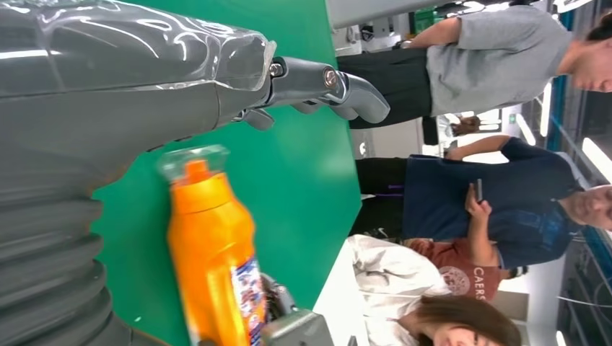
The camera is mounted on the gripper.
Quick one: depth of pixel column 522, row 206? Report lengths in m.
Approximately 1.084 meters.
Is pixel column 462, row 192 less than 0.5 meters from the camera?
No.
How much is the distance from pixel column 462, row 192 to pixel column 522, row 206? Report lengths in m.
Approximately 0.198 meters.
